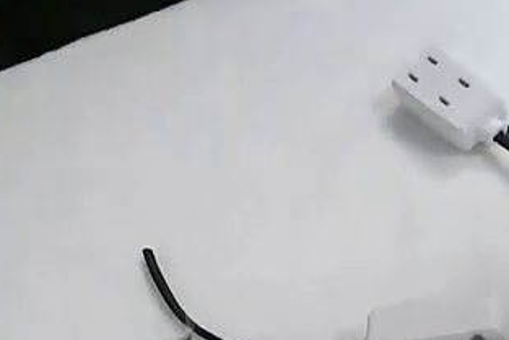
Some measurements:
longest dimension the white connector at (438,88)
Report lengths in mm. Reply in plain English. The estimated length of the white connector at (438,88) is 51mm.
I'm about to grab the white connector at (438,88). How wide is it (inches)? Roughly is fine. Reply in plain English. The width of the white connector at (438,88) is 1in.
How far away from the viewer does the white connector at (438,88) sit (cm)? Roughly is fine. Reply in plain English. Relative to the camera, the white connector at (438,88) sits at a depth of 33cm.
